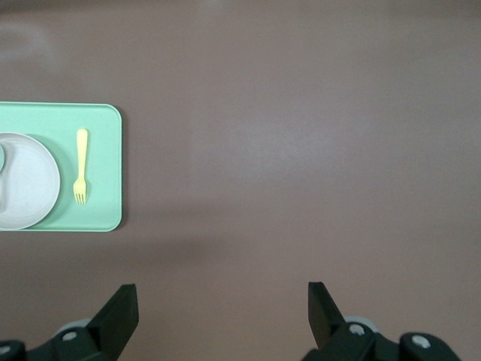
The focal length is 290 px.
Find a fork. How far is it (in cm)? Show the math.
Pixel: (80, 166)
Opposite edges: (79, 204), (81, 129)
Size in pixels = √((81 − 79)² + (204 − 129)²) = 75 px
Real size ≈ 15.7 cm
Depth = focal length × real size / size in pixels = 290 × 15.7 / 75 = 60.7 cm
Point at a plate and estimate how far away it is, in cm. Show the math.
Pixel: (26, 181)
Opposite edges: (30, 137), (30, 226)
Size in pixels = 226 − 137 = 89 px
Real size ≈ 18.3 cm
Depth = focal length × real size / size in pixels = 290 × 18.3 / 89 = 59.6 cm
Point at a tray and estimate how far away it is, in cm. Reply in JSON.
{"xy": [101, 121], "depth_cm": 60.2}
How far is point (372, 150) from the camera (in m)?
0.626
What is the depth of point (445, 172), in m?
0.633
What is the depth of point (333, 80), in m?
0.617
